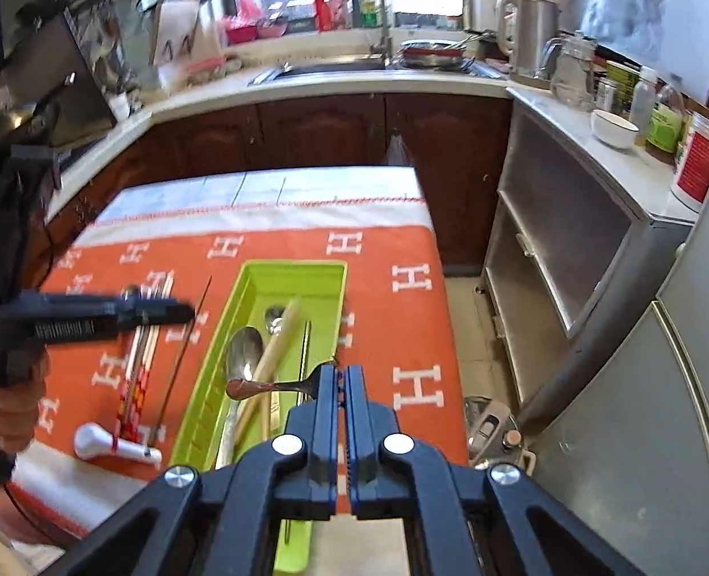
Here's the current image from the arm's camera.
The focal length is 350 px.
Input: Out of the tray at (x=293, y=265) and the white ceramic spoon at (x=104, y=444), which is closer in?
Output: the white ceramic spoon
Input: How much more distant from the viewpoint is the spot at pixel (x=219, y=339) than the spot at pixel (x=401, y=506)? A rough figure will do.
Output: 10 inches
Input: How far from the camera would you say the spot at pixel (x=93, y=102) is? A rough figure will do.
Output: 28 inches
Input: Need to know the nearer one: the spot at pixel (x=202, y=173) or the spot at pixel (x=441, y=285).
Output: the spot at pixel (x=441, y=285)
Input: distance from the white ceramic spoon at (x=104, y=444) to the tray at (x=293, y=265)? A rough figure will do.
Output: 11 inches
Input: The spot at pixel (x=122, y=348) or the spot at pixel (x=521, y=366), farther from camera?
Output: the spot at pixel (x=521, y=366)
